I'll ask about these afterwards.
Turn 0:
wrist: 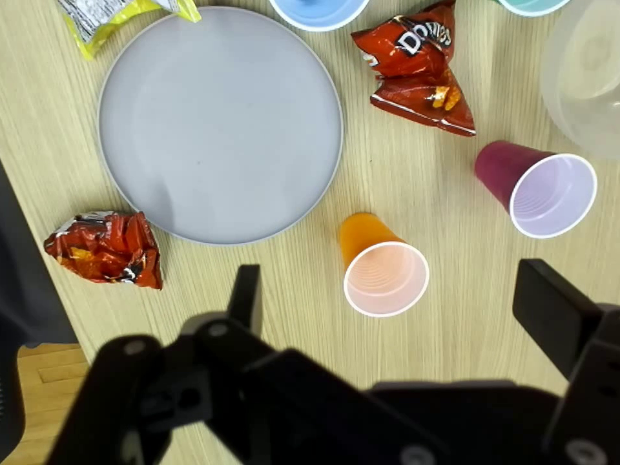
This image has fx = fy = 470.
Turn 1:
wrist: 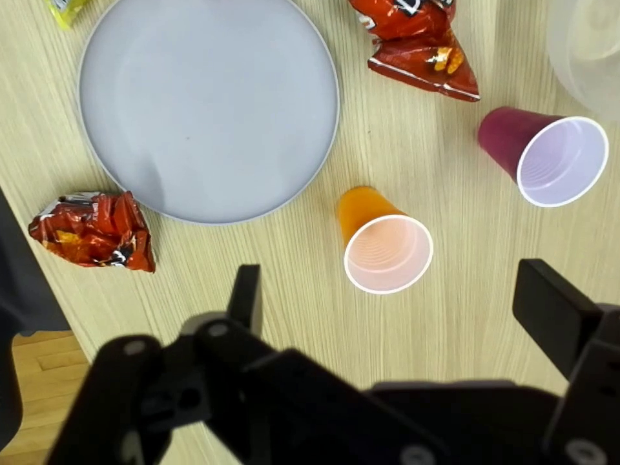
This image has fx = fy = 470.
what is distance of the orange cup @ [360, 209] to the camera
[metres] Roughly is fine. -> 0.51
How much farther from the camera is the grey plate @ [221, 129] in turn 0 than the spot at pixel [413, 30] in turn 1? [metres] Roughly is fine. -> 0.08
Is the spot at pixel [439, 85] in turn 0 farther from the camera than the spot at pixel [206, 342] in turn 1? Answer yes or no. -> yes
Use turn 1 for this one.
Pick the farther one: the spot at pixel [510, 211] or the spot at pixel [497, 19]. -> spot at pixel [510, 211]
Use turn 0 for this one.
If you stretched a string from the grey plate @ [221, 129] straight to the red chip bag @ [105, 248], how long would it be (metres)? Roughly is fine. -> 0.18
